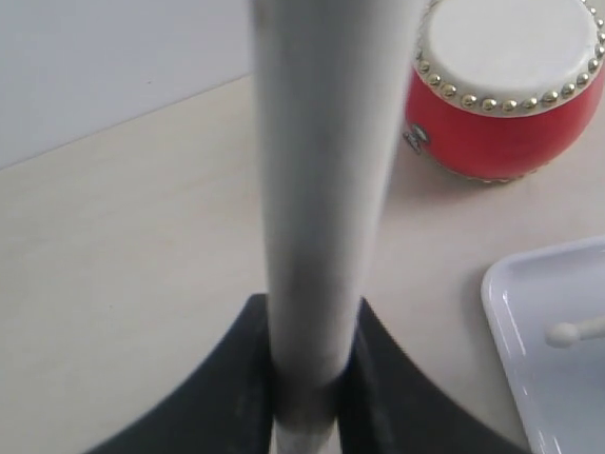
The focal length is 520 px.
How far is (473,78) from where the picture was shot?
33.2 cm

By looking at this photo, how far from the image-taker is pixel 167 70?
0.478 m

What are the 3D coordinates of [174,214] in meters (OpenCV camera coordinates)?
(-0.114, -0.011, 0.462)

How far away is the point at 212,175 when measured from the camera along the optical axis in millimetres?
471

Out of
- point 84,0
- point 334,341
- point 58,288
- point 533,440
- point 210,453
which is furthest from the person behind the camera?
point 58,288

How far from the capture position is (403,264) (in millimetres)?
400

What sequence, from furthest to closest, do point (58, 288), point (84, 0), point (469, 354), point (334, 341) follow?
point (58, 288) > point (84, 0) > point (469, 354) > point (334, 341)

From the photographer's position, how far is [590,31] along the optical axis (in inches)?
12.96

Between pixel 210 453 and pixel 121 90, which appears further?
pixel 121 90

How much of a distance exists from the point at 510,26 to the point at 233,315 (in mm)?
289

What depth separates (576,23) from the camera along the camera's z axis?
332 mm

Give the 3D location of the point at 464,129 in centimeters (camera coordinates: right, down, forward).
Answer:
(11.0, -6.7, 34.9)

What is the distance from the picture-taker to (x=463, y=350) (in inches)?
14.43

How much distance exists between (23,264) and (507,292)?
0.406m

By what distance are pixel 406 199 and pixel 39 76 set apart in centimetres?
32.9

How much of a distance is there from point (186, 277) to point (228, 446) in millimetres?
379

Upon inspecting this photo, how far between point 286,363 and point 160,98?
1.509 ft

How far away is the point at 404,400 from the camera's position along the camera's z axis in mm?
77

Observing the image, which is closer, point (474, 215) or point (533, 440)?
point (533, 440)

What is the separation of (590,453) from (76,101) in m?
0.486

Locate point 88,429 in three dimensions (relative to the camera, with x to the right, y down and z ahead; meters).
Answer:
(-0.158, 0.148, 0.397)

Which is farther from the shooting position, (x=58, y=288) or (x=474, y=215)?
(x=58, y=288)

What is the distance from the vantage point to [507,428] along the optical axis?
0.342 meters
